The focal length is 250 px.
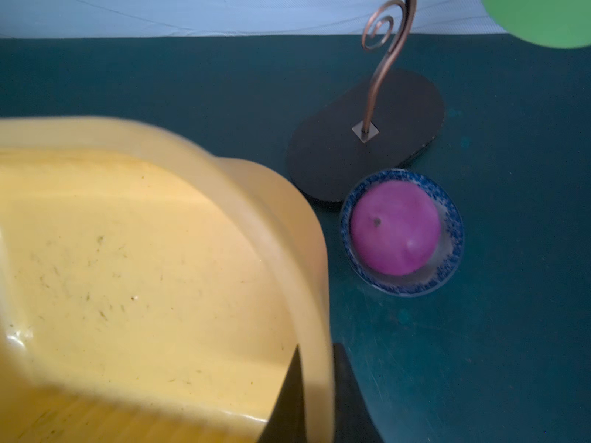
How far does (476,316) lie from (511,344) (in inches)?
1.53

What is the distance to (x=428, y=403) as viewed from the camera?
0.240 meters

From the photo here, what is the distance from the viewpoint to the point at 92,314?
15.8 centimetres

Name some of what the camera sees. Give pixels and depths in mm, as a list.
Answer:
- pink ball (399, 230): 214 mm

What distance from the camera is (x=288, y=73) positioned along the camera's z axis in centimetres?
38.4

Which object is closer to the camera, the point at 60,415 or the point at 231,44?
the point at 60,415

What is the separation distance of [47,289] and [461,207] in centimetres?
37.2

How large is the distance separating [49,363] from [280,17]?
460 millimetres

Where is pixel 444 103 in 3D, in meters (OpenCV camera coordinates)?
(0.208, -0.153, 0.326)

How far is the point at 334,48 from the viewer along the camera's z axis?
1.261 ft

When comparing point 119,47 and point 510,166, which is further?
point 119,47

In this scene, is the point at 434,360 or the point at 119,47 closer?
the point at 434,360

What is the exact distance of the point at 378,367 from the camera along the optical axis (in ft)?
0.841

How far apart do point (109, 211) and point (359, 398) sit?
14.5 centimetres

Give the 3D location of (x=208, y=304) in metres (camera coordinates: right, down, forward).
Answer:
(-0.047, 0.042, 0.141)

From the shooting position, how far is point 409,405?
242 mm

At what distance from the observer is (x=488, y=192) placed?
0.935 feet

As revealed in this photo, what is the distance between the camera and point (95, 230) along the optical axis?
145 mm
